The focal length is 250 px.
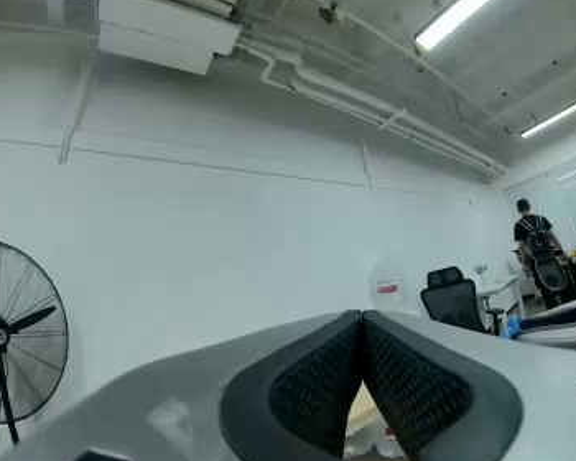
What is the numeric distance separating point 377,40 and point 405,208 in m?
1.86

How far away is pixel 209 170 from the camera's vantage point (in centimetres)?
173.5

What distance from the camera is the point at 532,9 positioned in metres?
1.24

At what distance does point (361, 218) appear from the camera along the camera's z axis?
7.243ft

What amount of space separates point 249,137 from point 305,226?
84.2 cm

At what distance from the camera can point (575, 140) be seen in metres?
2.31

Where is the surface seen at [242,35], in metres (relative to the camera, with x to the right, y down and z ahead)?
(-0.393, -1.336, 1.468)

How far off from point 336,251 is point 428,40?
71.00 inches

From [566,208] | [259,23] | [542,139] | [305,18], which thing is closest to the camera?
[259,23]

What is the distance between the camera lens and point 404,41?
6.451 feet

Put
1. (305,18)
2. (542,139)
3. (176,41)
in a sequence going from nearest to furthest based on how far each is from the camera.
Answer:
(176,41) → (305,18) → (542,139)

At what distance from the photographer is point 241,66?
2034 mm

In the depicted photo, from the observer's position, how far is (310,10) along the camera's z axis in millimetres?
1785

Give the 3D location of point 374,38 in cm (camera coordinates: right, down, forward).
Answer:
(79.1, -196.7, 197.7)

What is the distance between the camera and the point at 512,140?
11.198 feet

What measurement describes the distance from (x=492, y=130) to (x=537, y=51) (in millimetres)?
1838

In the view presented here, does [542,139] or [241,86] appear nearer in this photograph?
[241,86]

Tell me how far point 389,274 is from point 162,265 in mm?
1599

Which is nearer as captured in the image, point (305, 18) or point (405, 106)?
point (305, 18)

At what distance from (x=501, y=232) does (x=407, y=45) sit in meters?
3.94

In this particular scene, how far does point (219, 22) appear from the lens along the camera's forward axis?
1283mm

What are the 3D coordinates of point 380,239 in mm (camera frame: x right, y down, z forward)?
(863, 102, 2234)
